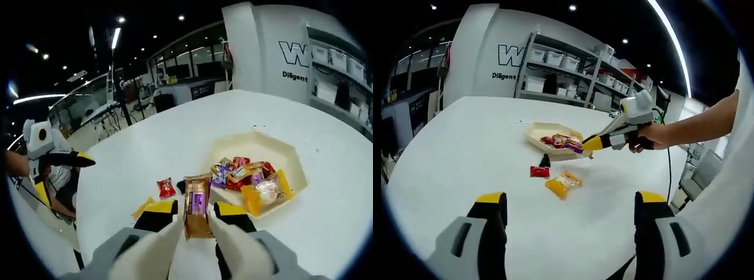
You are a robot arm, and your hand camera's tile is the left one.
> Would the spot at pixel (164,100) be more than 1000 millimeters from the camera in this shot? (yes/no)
Yes
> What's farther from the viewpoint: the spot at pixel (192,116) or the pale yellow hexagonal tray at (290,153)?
The spot at pixel (192,116) lies farther out.
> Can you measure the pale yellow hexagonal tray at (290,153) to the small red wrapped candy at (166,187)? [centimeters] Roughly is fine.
Somewhere around 28 centimeters.
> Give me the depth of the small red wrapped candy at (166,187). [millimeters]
It's 221 millimeters away.
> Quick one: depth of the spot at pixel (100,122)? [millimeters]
It's 2662 millimeters away.
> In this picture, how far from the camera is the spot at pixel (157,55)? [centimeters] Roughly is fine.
The spot at pixel (157,55) sits about 436 centimeters away.
